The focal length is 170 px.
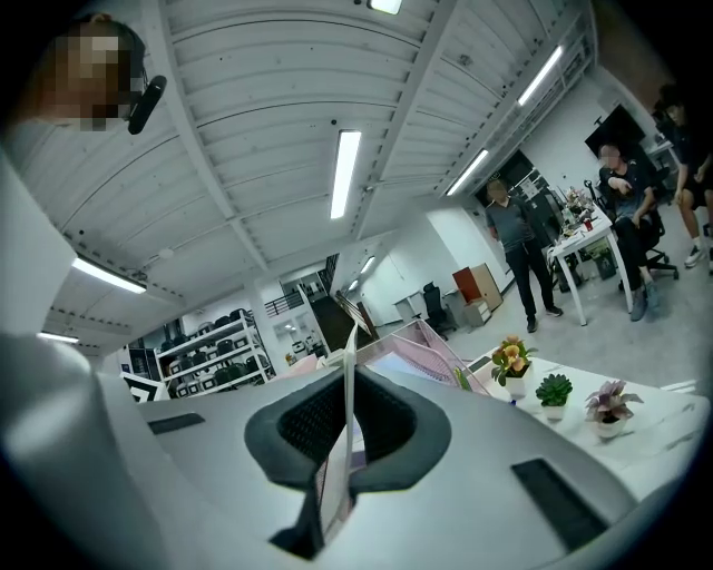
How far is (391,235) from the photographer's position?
4299mm

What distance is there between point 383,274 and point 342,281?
131.3 centimetres

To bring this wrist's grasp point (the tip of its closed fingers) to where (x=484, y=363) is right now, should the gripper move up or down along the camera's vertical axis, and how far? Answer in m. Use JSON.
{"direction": "down", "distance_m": 0.203}

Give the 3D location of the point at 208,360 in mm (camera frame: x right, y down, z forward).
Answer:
(-2519, 1344, 2213)

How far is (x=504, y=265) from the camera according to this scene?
131.42 inches

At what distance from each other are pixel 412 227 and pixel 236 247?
3.52 m

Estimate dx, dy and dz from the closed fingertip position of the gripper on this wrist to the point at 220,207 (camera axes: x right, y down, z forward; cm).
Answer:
(-140.2, -83.9, 129.2)

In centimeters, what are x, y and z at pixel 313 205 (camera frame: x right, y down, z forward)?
(-62.4, -117.5, 239.0)

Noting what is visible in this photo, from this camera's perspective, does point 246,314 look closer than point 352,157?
No

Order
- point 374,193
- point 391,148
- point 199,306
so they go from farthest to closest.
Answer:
point 199,306 > point 374,193 > point 391,148

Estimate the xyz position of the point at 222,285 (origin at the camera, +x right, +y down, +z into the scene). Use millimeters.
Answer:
(-2603, 59, 2814)

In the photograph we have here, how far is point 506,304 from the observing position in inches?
98.76

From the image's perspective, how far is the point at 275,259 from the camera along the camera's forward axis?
3231 millimetres

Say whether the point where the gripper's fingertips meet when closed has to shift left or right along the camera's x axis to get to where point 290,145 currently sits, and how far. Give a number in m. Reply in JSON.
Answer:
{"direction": "left", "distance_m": 0.647}

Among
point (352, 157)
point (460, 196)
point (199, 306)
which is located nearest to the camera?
point (352, 157)

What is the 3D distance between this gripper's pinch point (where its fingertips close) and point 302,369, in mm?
347

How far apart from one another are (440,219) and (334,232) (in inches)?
89.98

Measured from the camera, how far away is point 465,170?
2.40 m

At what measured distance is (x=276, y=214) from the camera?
2.18 metres

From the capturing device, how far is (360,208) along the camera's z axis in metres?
2.98

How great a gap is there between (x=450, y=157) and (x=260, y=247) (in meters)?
3.88

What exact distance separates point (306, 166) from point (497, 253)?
4487mm

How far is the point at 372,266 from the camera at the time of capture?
5.20 m

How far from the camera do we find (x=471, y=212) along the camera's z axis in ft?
12.10

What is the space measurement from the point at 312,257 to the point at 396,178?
2.20m

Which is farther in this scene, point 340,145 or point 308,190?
point 308,190

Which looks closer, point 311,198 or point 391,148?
point 391,148
